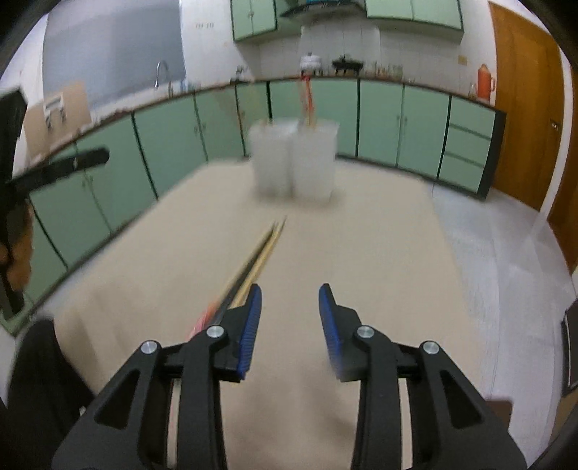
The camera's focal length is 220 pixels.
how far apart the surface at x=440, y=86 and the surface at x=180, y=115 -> 222.5 cm.
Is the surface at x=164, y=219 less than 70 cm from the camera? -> Yes.
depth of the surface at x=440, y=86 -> 132.2 cm.
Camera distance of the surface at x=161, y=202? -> 44.0 cm.
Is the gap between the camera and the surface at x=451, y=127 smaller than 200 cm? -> Yes.
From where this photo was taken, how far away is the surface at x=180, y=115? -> 128.1 cm.
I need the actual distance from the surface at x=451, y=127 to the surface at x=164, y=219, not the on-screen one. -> 179.0 cm.
